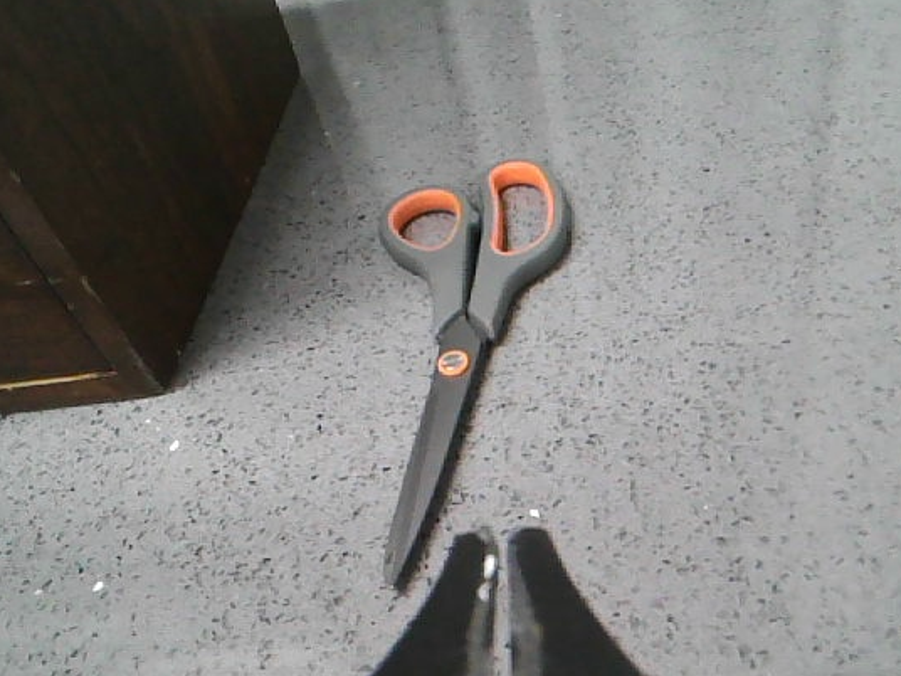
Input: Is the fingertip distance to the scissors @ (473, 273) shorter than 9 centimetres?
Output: no
